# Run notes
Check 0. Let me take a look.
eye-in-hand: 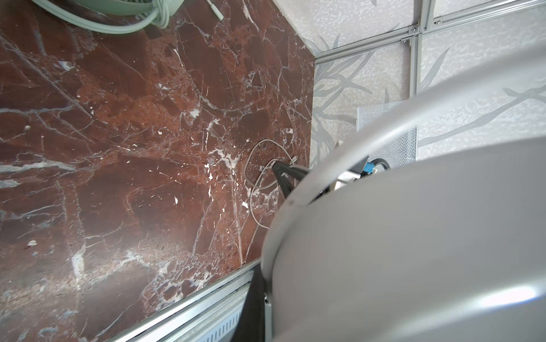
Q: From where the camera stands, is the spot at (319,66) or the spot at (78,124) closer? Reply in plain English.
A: The spot at (78,124) is closest.
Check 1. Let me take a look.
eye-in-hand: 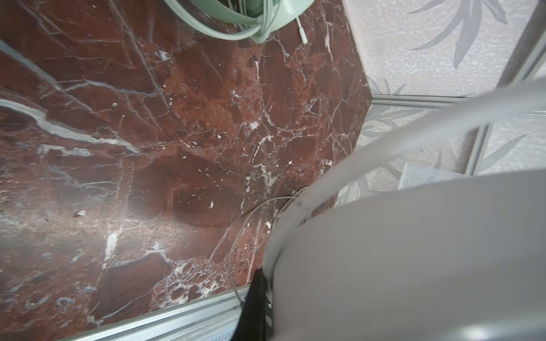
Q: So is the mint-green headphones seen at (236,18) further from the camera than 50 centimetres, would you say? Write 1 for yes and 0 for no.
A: 0
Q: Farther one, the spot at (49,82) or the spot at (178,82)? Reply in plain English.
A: The spot at (178,82) lies farther out.
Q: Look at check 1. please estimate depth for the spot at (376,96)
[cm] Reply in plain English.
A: About 83.1 centimetres from the camera.
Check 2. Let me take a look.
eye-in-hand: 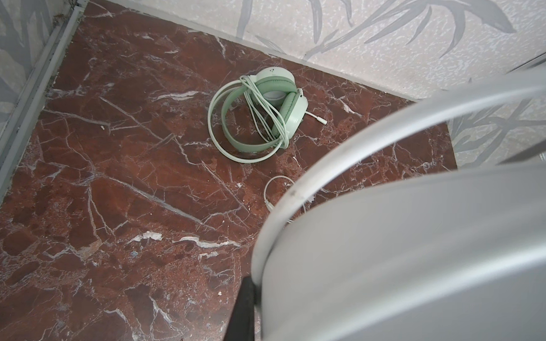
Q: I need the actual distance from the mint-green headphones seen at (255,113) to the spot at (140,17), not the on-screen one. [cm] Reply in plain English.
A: Around 34.0 centimetres, point to point.
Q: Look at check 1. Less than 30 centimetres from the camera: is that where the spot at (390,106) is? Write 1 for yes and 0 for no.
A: 0
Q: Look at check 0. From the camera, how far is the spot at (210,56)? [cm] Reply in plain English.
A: Estimated at 39.6 centimetres.
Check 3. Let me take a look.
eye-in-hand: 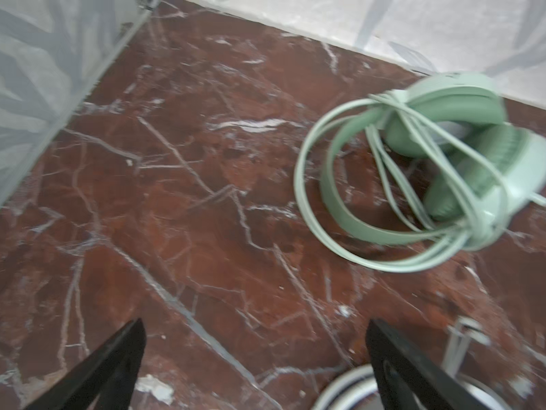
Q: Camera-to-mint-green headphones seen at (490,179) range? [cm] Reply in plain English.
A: I'd estimate 20.6 centimetres.
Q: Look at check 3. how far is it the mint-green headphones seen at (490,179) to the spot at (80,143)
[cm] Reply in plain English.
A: About 41.7 centimetres apart.
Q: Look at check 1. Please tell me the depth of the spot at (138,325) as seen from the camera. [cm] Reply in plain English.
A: Approximately 29.7 centimetres.
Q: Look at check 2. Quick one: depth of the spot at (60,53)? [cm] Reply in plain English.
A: About 39.1 centimetres from the camera.
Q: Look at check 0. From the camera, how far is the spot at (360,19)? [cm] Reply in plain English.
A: It's about 66.8 centimetres away.
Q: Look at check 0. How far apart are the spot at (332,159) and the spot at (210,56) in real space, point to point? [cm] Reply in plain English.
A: Just about 42.0 centimetres.
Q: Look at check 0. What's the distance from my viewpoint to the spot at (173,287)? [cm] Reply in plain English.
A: Approximately 35.2 centimetres.
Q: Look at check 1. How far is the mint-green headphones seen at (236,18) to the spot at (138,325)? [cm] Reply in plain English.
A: 43.8 centimetres
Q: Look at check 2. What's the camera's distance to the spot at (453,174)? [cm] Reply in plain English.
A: Close to 6.4 centimetres.
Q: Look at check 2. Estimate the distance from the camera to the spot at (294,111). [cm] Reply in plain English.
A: Estimated at 42.9 centimetres.
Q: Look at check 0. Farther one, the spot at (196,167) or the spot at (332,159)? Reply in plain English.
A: The spot at (196,167), I'd say.
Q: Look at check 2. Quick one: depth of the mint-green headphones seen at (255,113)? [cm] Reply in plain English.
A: Looks like 50.2 centimetres.
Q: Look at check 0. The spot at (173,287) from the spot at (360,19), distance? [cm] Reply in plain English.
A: approx 90.6 centimetres
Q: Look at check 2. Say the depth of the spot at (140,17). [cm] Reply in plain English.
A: 47.1 centimetres from the camera.
